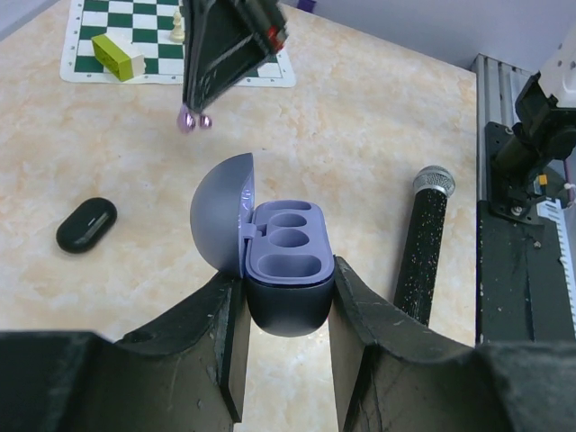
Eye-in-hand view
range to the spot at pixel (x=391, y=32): 791 mm
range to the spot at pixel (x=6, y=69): 510 mm
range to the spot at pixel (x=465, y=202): 542 mm
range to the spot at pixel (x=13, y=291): 360 mm
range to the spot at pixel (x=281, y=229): 131 mm
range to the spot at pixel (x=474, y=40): 759 mm
